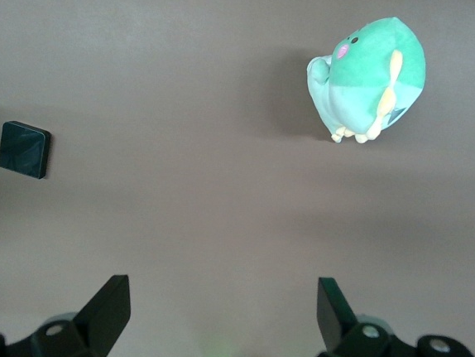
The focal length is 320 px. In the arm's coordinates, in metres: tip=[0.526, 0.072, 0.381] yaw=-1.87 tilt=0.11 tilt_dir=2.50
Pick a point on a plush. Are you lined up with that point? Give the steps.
Plush: pixel (366, 84)
Where the gripper would land: (247, 153)
Error right in the image ≈ 0.133 m
Error up in the image ≈ 0.105 m
Image right, in the arm's axes = (cos(yaw), sin(yaw)) = (cos(-1.87), sin(-1.87)) = (-0.295, -0.956)
Image up, in the arm's axes = (-sin(yaw), cos(yaw)) = (0.956, -0.295)
Move = error right × image right + error up × image up = 0.133 × (-0.295, -0.956) + 0.105 × (0.956, -0.295) = (0.061, -0.158) m
Goal = tip + move = (0.526, 0.072) + (0.061, -0.158) = (0.587, -0.086) m
Length of the move = √(0.061² + (-0.158)²) = 0.169 m
Lined up (within 0.02 m)? 0.169 ≥ 0.02, so no
